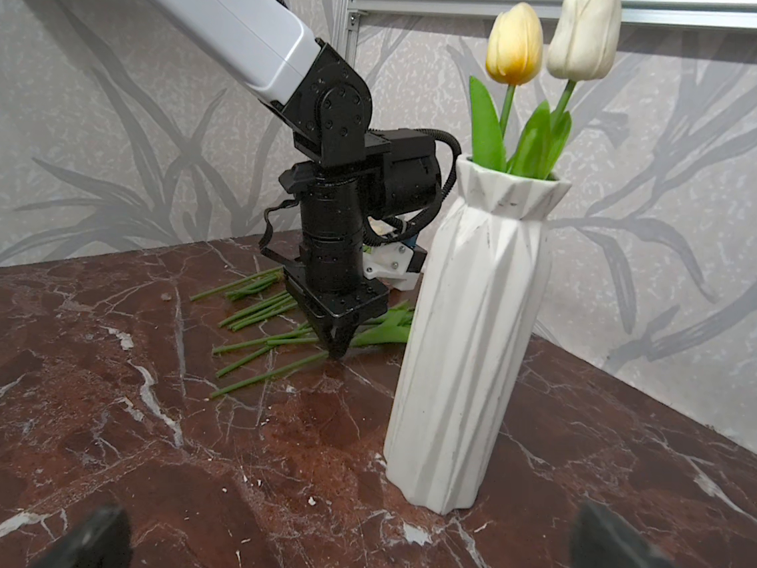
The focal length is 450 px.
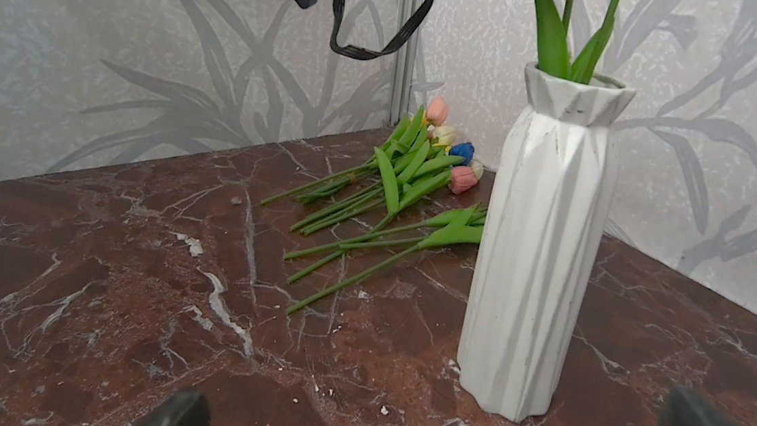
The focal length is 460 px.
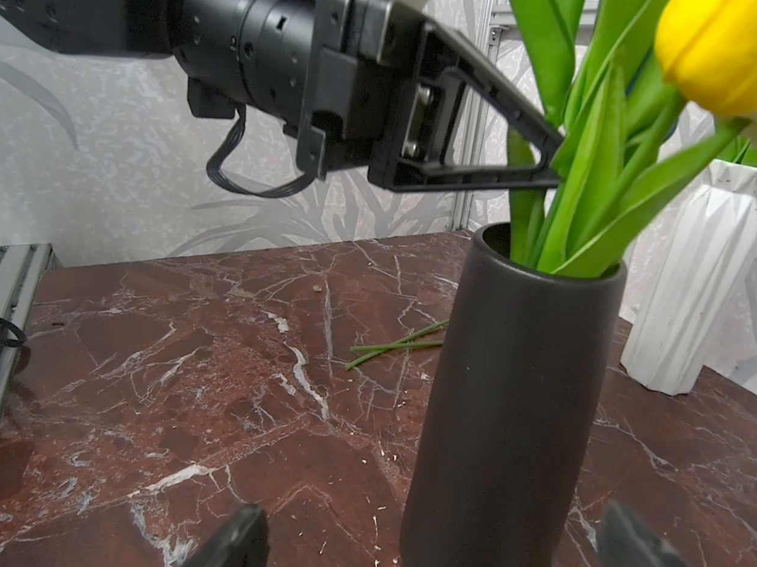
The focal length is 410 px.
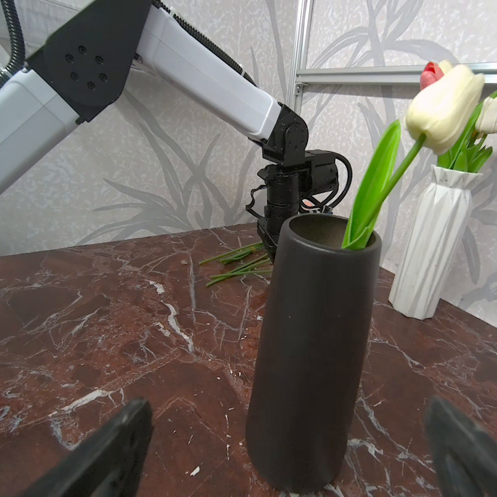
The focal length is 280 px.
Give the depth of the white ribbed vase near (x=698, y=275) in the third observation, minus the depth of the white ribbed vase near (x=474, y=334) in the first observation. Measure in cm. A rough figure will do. 13 cm
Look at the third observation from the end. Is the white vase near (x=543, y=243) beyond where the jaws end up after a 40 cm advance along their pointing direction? No
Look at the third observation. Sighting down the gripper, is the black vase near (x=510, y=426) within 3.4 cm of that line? No
